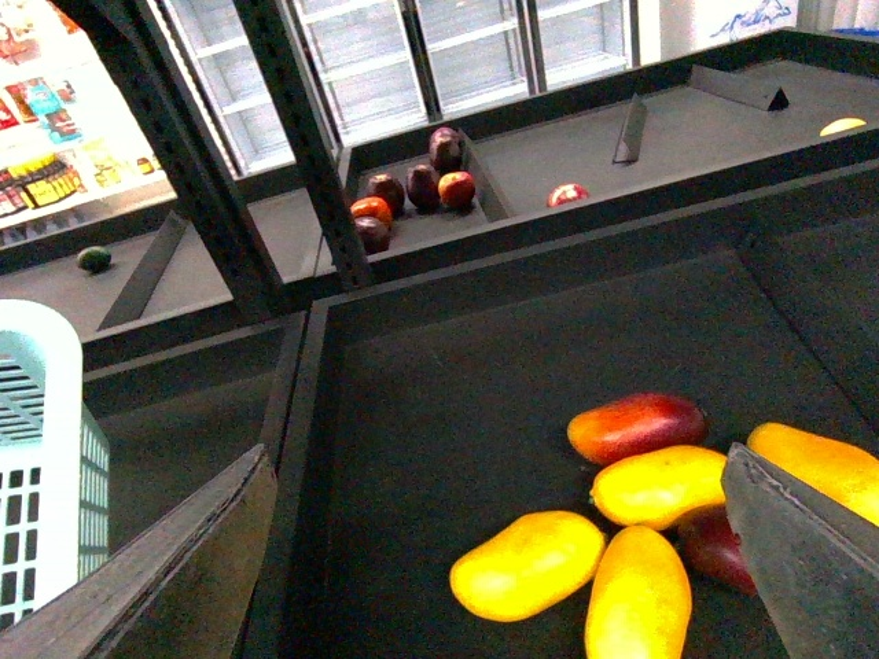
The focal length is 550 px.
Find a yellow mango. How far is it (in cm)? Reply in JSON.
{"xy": [529, 566], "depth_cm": 41.5}
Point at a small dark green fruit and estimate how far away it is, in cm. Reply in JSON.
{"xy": [94, 258], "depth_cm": 141.0}
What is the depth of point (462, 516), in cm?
52.3
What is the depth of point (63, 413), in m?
0.270
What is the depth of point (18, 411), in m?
0.364
